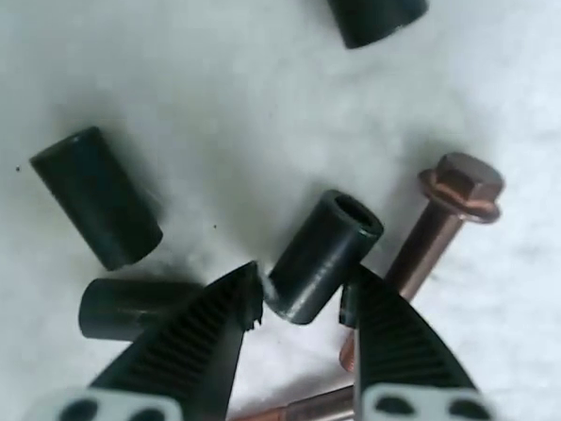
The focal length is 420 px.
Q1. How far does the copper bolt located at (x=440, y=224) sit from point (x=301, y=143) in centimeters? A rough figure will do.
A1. 4 cm

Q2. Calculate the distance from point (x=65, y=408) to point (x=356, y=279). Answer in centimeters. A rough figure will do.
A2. 8 cm

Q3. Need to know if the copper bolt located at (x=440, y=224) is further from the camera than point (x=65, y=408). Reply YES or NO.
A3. YES

